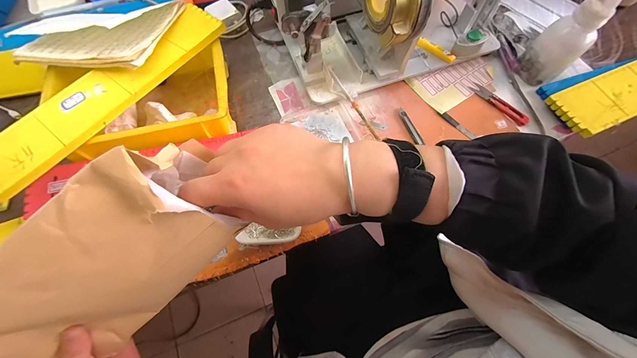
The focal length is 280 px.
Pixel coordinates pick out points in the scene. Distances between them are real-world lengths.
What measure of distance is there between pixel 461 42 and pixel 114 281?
0.54 m

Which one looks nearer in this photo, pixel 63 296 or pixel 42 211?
pixel 42 211

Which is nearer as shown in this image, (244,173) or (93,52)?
(244,173)

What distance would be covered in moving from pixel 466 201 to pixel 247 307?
0.93m

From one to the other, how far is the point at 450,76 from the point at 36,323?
0.58m

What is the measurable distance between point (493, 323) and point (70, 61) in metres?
0.58

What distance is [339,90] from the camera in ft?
1.43

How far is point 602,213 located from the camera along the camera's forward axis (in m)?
0.18

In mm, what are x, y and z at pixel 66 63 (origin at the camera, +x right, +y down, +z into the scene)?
(-340, -156, 373)

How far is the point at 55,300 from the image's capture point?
18.8cm

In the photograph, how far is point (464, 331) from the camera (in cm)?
32.3

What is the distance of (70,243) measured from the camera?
0.571ft

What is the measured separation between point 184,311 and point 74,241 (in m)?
0.90

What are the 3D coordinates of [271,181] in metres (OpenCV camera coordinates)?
(-0.033, 0.002, 0.194)

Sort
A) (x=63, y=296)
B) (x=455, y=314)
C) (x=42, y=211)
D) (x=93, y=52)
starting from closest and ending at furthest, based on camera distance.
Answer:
(x=42, y=211) < (x=63, y=296) < (x=455, y=314) < (x=93, y=52)

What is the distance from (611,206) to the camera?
0.595ft

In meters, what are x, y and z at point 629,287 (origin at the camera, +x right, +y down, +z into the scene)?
(0.198, 0.069, 0.176)

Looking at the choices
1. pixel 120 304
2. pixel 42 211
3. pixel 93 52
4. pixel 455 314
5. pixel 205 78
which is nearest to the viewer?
pixel 42 211

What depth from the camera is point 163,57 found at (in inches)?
15.06

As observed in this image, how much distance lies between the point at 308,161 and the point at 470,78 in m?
0.41

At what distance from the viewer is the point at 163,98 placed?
0.46m

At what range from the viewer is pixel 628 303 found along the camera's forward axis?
176mm

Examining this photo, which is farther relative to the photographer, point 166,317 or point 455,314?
point 166,317
